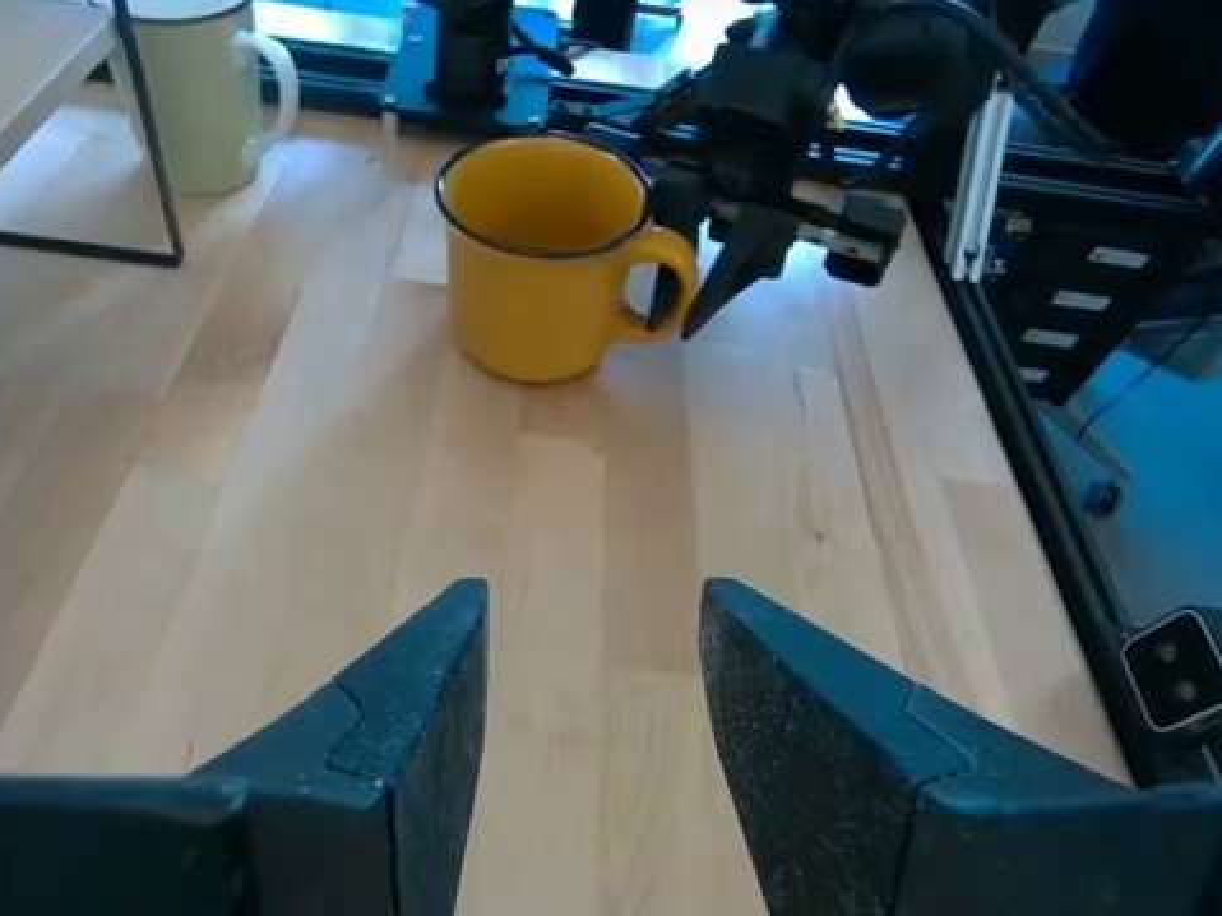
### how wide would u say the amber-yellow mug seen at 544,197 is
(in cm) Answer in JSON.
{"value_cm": 12.7}

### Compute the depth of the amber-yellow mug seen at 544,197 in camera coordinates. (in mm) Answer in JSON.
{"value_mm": 477}

